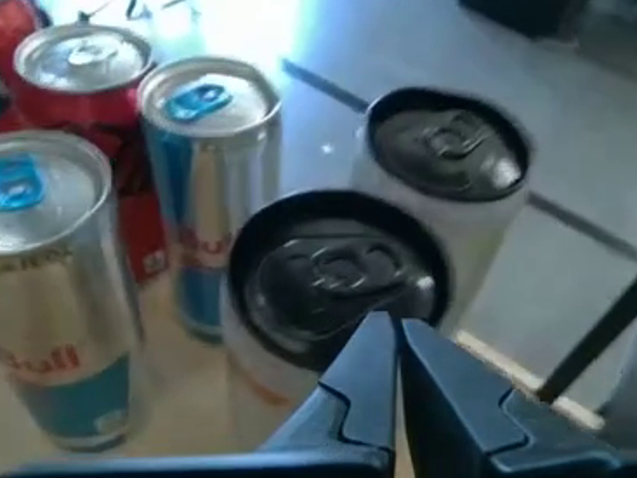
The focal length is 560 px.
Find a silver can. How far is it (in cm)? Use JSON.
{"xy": [11, 204], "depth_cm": 15.9}
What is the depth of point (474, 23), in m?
2.650
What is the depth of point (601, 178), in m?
1.931
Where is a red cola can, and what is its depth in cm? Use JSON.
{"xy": [80, 61], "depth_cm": 23.1}
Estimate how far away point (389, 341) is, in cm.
9.0
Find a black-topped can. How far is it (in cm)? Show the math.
Position in the image: (335, 258)
Edge pixels: (228, 347), (417, 221)
Size in the image = √((417 - 228)² + (347 - 221)²) = 227 px
Physical size ≈ 6.3 cm
Depth = focal length · physical size / size in the image = 560 · 6.3 / 227 = 15.5 cm
